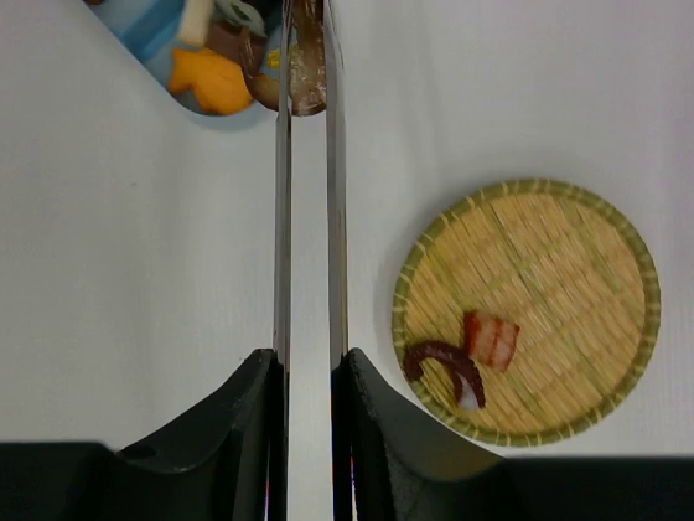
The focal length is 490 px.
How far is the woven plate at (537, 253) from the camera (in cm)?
32.8
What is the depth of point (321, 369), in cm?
34.2
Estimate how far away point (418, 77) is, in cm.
32.2
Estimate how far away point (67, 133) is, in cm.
32.4
